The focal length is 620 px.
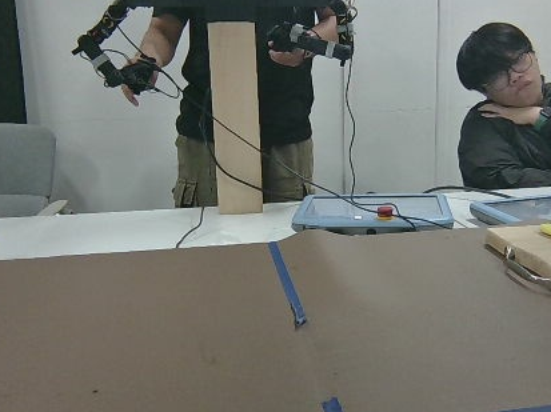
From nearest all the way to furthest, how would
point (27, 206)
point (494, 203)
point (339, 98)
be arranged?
point (494, 203) < point (27, 206) < point (339, 98)

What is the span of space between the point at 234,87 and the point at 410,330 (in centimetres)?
89.7

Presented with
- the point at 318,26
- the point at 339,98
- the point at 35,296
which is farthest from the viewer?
the point at 339,98

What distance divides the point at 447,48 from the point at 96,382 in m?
2.503

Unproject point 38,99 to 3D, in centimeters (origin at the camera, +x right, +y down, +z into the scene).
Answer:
(-93.4, -42.2, 253.6)

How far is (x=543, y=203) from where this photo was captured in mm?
1186

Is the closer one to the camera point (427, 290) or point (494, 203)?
point (427, 290)

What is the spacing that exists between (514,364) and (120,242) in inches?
34.19

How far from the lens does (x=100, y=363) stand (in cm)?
44.7

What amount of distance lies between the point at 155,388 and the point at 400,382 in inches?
6.23

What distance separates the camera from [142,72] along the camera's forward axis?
1.422m

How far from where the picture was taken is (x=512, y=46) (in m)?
1.634

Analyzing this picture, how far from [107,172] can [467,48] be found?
5.090 feet

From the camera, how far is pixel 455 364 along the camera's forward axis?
41.4 cm

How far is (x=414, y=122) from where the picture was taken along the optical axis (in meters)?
2.689

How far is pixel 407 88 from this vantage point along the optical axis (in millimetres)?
2655

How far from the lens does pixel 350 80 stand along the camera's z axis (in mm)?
2625

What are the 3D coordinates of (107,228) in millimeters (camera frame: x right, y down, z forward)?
(-328, 44, 1249)

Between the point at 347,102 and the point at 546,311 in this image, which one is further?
the point at 347,102

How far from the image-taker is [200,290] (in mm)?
583

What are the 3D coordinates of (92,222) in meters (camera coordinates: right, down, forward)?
(-0.375, 0.033, 1.317)

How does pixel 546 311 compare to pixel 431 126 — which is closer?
pixel 546 311

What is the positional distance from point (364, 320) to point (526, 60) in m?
1.371
